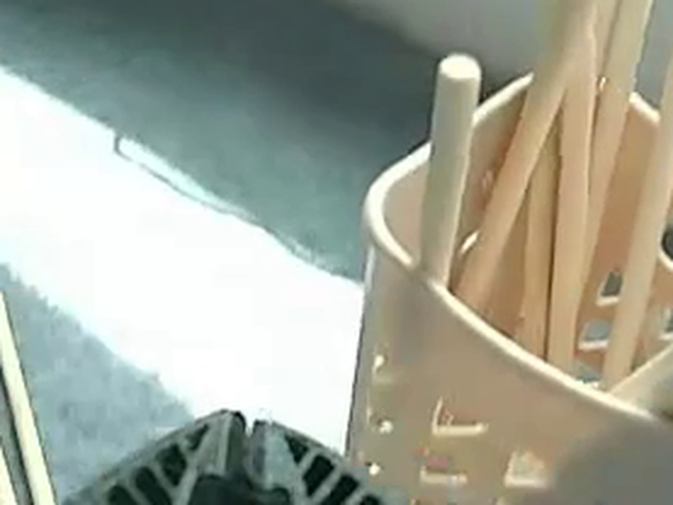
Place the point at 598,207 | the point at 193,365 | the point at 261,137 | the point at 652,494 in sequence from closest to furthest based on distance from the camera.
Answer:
the point at 652,494 → the point at 598,207 → the point at 193,365 → the point at 261,137

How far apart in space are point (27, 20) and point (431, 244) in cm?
37.5

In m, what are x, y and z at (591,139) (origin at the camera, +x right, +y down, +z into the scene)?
(0.050, -0.022, 0.215)

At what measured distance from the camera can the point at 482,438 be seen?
0.609ft

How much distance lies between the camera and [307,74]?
0.493 meters

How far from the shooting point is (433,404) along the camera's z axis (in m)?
0.190

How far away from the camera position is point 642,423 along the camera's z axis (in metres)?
0.157

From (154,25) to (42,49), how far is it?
0.179 ft

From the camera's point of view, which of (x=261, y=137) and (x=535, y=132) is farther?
(x=261, y=137)

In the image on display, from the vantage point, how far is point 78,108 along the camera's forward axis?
1.493ft

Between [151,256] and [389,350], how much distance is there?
0.216 m

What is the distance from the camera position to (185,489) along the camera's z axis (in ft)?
0.376

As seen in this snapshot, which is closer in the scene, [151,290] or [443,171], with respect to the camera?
[443,171]

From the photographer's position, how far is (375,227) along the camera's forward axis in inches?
7.05

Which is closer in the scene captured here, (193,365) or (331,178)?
(193,365)

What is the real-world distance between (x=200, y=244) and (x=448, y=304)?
0.237m

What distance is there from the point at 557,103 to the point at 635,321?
0.177ft

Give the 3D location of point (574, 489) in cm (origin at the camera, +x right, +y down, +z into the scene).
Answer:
(3.8, 3.8, 17.6)

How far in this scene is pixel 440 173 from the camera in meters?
0.172

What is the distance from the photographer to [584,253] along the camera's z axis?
0.226 metres

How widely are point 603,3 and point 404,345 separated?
73mm

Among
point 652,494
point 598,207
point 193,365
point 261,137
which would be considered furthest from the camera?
point 261,137

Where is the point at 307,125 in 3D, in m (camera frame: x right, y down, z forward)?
(-0.012, -0.054, 0.463)
